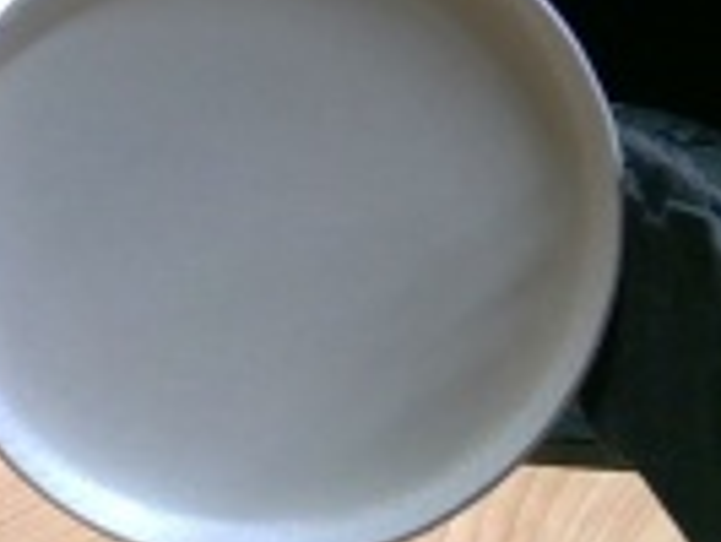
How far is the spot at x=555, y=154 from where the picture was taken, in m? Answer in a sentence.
The z-distance from the camera to the spot at x=555, y=154 is 0.10 m.
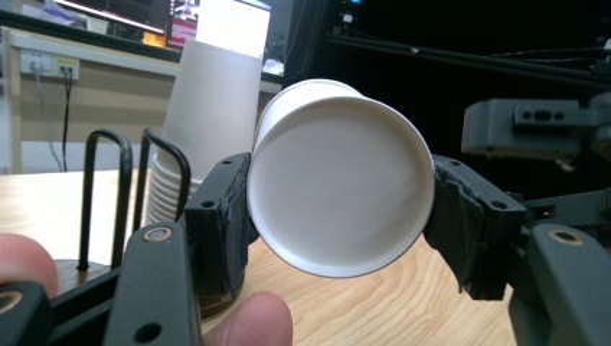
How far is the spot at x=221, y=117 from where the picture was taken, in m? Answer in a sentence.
The z-distance from the camera to the spot at x=221, y=117 is 0.21 m.
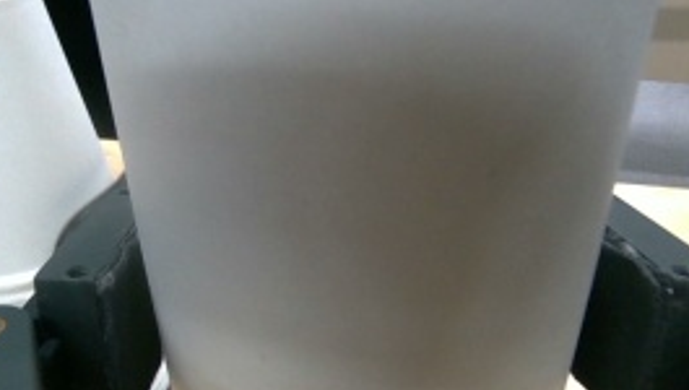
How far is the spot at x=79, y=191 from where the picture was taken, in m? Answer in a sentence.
The z-distance from the camera to the spot at x=79, y=191 is 0.19 m.
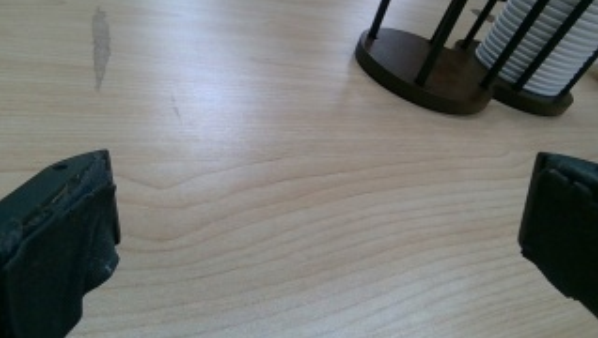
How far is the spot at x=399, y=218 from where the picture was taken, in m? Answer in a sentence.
The z-distance from the camera to the spot at x=399, y=218 is 0.19 m.
